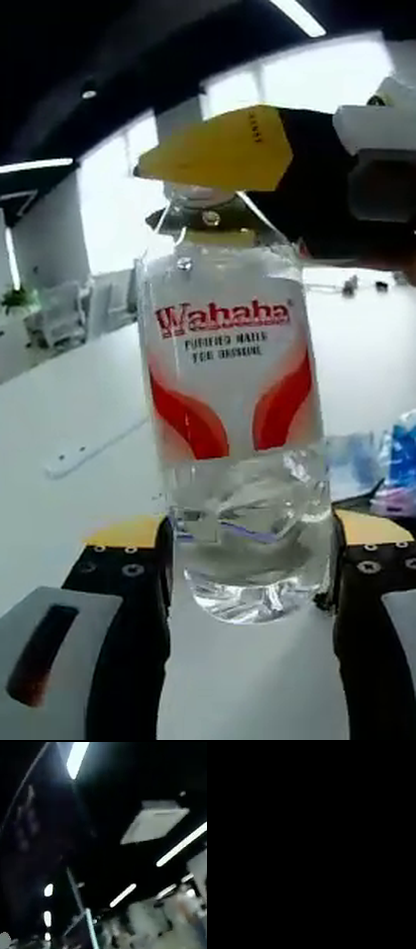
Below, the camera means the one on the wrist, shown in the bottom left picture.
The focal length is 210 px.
point 146,936/point 158,828 farther from lens = Point 146,936.
point 181,848 z distance from camera = 4.87 meters.
point 195,872 camera distance = 4.85 meters.
closer to camera (point 48,743 vs point 135,945) = Point 48,743.
point 142,948 range from camera = 4.46 meters.
